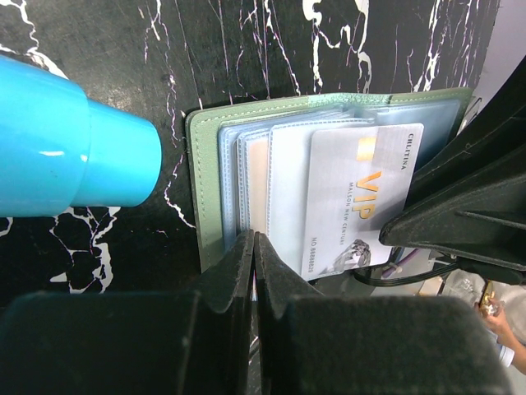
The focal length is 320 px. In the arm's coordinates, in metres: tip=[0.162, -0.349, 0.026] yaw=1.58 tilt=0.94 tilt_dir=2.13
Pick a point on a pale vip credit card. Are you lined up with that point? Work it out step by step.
Pale vip credit card: pixel (362, 166)
Spot straight below the gripper: (235, 231)
Error right in the image ≈ 0.043 m
Error up in the image ≈ 0.031 m
Image right, in the arm's axes = (cos(yaw), sin(yaw)) = (cos(1.58), sin(1.58)) = (-0.009, 1.000)
Image up, in the arm's axes = (-sin(yaw), cos(yaw)) = (-1.000, -0.009)
Move = error right × image right + error up × image up = 0.043 × (-0.009, 1.000) + 0.031 × (-1.000, -0.009) = (-0.031, 0.043) m
Goal = tip + move = (0.162, -0.349) + (-0.031, 0.043) = (0.131, -0.306) m
Distance to move = √((-0.031)² + 0.043²) = 0.053 m
Lined up (within 0.02 m)? 0.053 ≥ 0.02, so no
